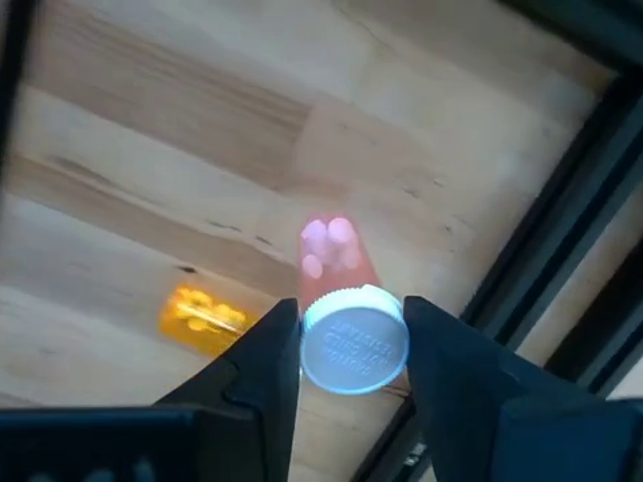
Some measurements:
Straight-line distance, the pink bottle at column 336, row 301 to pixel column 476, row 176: 11.6 centimetres.
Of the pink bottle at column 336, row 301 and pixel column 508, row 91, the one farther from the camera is pixel column 508, row 91.
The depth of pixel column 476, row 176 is 18.5 centimetres.
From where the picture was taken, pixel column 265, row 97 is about 16.8 centimetres away.
